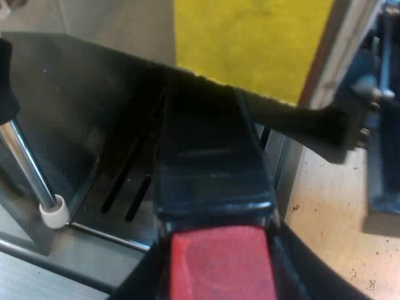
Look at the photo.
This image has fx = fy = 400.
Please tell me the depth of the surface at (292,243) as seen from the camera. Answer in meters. 0.095 meters or so.
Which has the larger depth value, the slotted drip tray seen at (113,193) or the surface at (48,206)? The slotted drip tray seen at (113,193), it's more distant.
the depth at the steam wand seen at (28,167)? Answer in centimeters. I'd say 17.4 centimeters.
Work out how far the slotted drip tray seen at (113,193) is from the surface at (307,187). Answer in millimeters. Around 161 millimeters, point to point.
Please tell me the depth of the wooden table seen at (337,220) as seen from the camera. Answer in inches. About 12.2 inches.
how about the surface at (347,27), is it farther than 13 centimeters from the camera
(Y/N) N.
